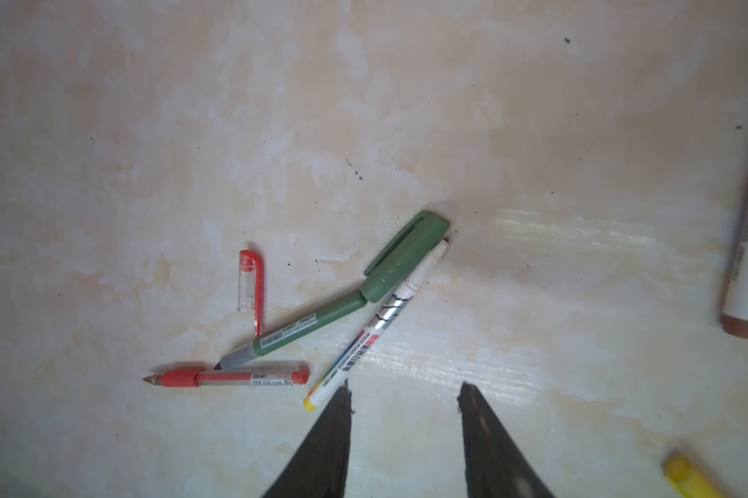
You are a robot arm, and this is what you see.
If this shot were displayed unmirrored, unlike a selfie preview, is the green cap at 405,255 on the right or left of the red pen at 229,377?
right
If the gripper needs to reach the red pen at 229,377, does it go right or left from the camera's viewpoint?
left
